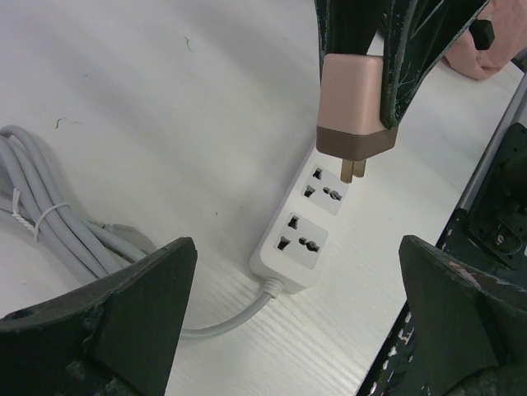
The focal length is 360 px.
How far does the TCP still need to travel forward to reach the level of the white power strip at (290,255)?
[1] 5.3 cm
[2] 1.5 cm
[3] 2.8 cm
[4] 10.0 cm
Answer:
[1] 5.3 cm
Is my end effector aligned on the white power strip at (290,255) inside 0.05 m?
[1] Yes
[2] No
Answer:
[2] No
